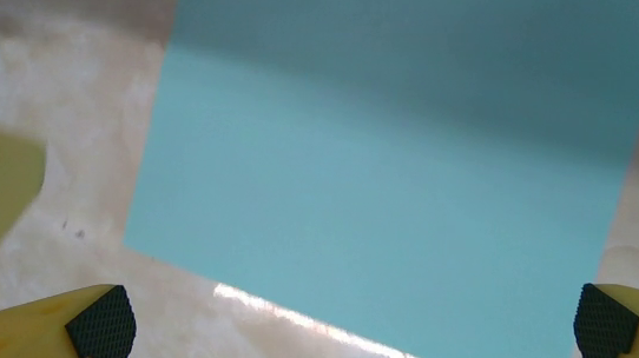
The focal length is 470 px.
**Question:** which way to nudge the arm for the blue paper at (414, 51), left or right
[A] right
[B] left
**Answer:** [A]

**Question:** Give the vertical distance between the gripper's pointing direction and the blue paper at (414, 51) in the hand-mounted camera view.
[A] 2.1 cm up
[B] 2.1 cm down
**Answer:** [A]

**Question:** Would the blue paper at (414, 51) remain out ahead of the end effector after it moves 20 cm forward?
[A] Yes
[B] No
**Answer:** [B]

